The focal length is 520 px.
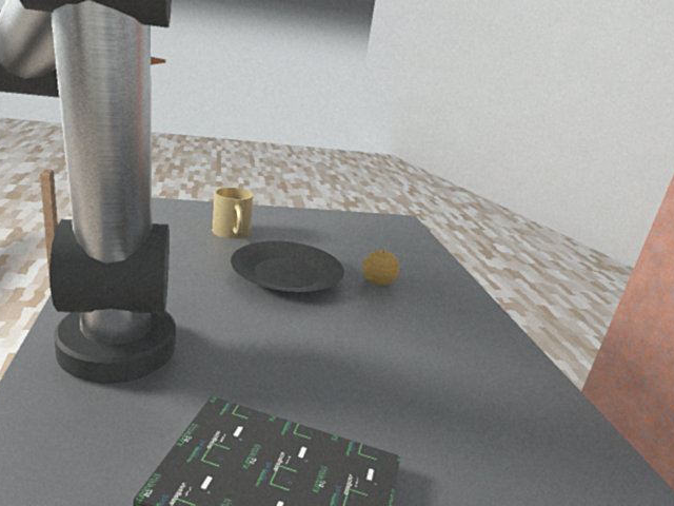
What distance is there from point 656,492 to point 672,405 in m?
1.019

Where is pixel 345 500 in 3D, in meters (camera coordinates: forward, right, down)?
(0.463, 0.008, 0.221)

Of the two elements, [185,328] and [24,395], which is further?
[185,328]

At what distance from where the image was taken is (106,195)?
499 millimetres

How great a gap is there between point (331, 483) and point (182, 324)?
0.329 metres

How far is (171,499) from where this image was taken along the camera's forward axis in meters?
0.434

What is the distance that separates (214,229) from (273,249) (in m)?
0.139

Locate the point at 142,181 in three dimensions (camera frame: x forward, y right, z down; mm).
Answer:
(519, -198, -72)

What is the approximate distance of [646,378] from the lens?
4.891ft

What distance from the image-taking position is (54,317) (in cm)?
67.3

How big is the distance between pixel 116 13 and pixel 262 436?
0.408 m

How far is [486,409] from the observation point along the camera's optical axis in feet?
2.106

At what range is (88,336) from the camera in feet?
1.922

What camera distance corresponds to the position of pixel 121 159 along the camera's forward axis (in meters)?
0.486

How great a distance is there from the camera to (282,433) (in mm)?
524

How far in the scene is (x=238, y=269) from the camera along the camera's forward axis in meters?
0.843

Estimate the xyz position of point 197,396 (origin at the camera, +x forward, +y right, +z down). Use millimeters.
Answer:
(580, -158, 163)

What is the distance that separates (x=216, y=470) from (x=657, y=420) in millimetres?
1410

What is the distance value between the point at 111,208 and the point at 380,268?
1.568ft
